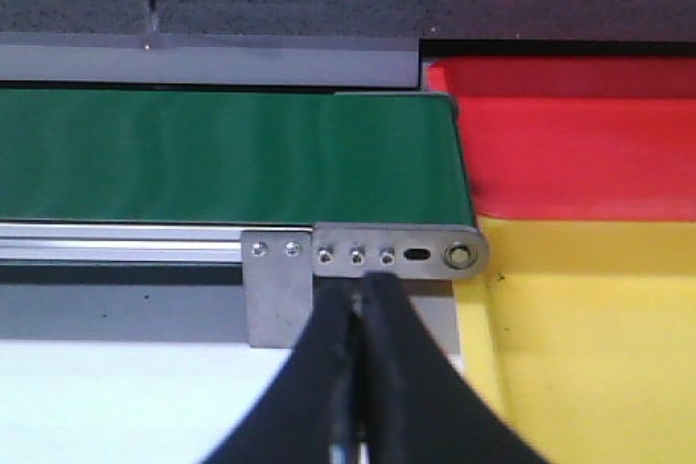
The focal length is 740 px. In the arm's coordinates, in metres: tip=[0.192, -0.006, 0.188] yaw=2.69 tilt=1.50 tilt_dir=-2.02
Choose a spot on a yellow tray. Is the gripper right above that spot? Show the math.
Yellow tray: pixel (663, 357)
Going straight down, the gripper lands: below the image
Offset right in the image ≈ 0.135 m
Offset up in the image ≈ 0.188 m
Image right, in the arm's axes = (cos(yaw), sin(yaw)) = (cos(2.69), sin(2.69)) = (-0.900, 0.436)
Image up, in the arm's axes = (-sin(yaw), cos(yaw)) = (-0.436, -0.900)
Move = offset right · image right + offset up · image up = 0.135 · (-0.900, 0.436) + 0.188 · (-0.436, -0.900) = (-0.203, -0.110) m
Goal = tip + move = (0.192, -0.006) + (-0.203, -0.110) = (-0.011, -0.116) m
Length of the move = √((-0.203)² + (-0.110)²) = 0.231 m
Lined up (within 0.02 m)? 0.231 ≥ 0.02, so no
